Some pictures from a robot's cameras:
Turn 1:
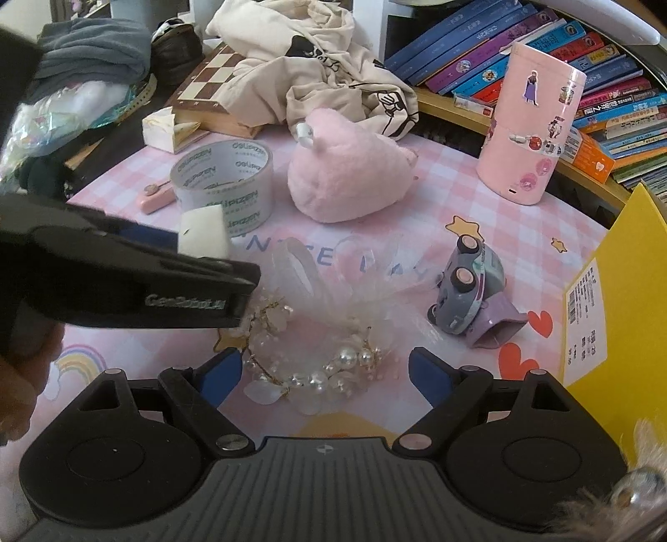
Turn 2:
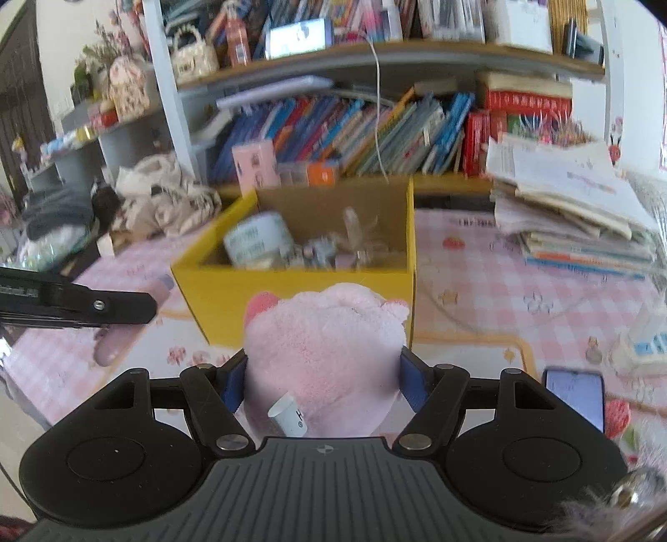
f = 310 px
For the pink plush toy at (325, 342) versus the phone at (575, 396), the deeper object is the phone.
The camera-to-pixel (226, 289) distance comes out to 29.2 centimeters.
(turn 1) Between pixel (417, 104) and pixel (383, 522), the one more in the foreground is pixel (383, 522).
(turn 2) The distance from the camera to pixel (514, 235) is 46.5 centimeters.
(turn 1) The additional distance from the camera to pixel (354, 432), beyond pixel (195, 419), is 8.3 centimeters.
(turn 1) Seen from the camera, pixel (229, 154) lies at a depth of 25.4 centimeters.
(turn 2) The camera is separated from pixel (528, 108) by 46.8 centimeters.
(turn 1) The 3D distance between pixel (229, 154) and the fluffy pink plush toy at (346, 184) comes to 12.4 centimeters.
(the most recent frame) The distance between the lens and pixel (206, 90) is 66.9 centimeters.
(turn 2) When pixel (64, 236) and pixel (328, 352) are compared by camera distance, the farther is pixel (64, 236).
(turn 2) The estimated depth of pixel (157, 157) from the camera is 67.5 centimeters.
